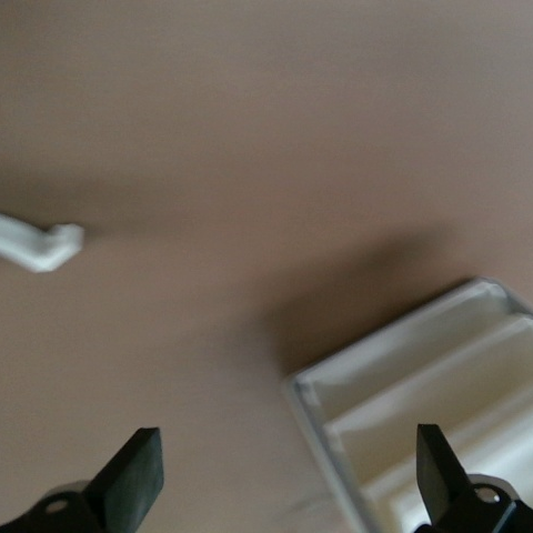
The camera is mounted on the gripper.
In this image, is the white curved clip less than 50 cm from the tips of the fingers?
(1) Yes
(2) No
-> 1
